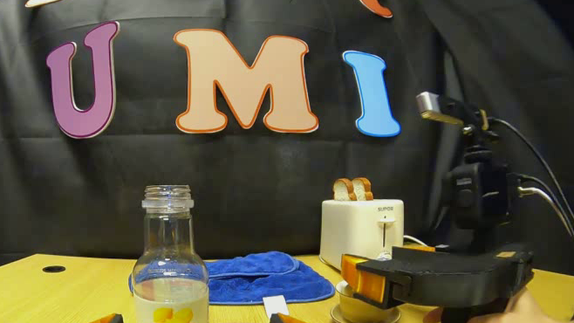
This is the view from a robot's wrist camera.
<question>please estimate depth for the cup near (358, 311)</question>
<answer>approx. 11.1 inches</answer>
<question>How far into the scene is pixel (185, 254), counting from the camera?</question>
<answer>approx. 6.9 inches</answer>
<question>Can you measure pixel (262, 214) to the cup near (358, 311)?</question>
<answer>approx. 16.3 inches</answer>
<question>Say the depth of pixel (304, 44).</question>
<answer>approx. 28.6 inches</answer>
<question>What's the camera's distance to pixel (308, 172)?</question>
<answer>approx. 27.7 inches</answer>
